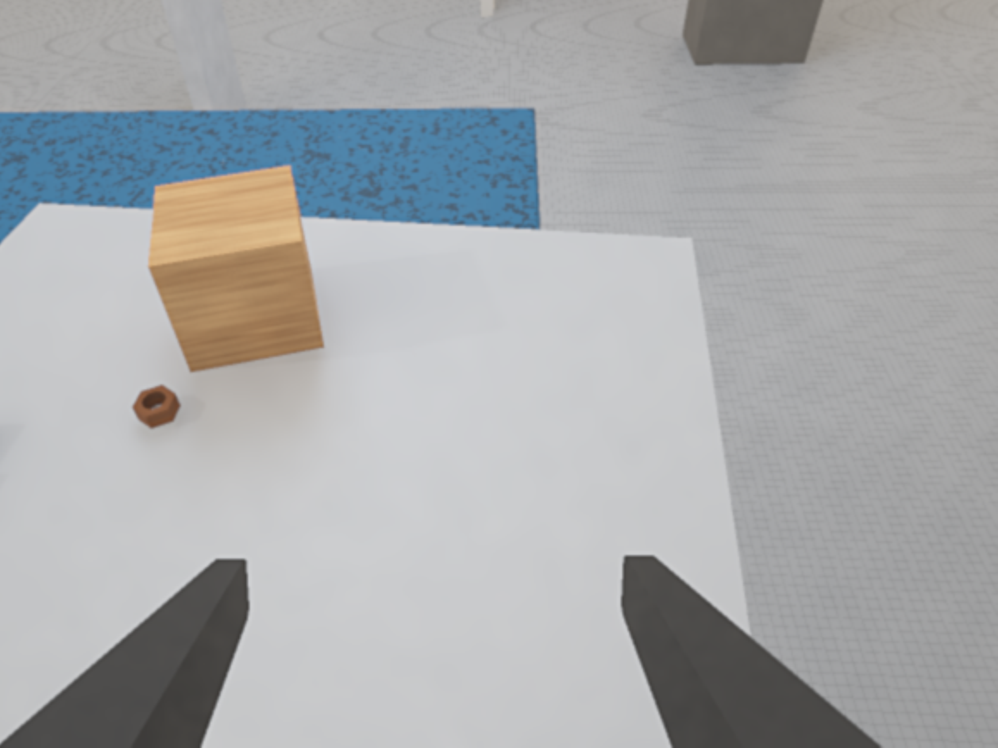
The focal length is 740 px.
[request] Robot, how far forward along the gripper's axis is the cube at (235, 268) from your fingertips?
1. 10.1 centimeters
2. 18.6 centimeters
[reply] 2.
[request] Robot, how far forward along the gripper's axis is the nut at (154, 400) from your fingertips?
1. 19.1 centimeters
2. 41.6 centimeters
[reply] 1.
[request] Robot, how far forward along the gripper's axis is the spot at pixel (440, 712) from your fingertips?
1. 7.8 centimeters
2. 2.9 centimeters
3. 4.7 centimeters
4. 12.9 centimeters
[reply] 1.
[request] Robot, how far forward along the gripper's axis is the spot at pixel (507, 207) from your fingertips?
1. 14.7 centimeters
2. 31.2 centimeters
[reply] 2.
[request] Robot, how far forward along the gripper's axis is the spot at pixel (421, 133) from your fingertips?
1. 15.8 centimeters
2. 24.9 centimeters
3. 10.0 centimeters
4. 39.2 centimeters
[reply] 4.
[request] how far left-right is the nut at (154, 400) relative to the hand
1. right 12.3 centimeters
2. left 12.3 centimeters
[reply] 2.
